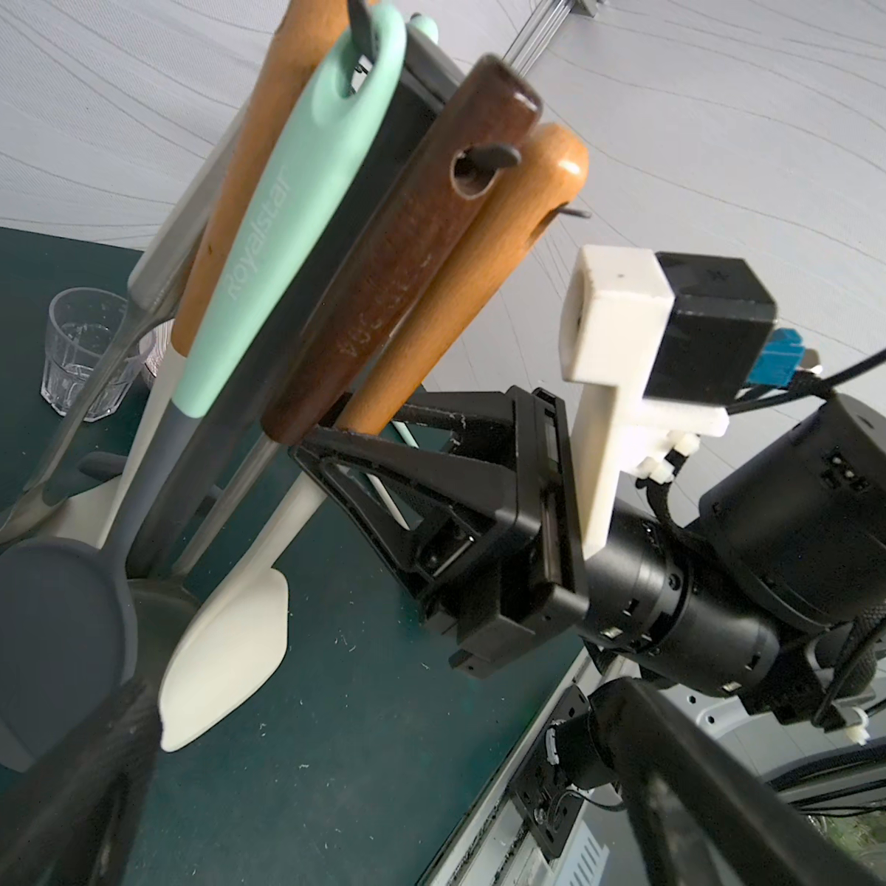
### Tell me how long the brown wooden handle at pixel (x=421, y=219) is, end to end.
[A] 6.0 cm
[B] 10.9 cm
B

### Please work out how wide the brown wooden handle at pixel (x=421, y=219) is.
1.9 cm

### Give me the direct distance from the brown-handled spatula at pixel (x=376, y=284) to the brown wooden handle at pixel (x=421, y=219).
1.8 cm

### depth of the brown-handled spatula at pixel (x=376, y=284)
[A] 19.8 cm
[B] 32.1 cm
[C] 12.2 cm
C

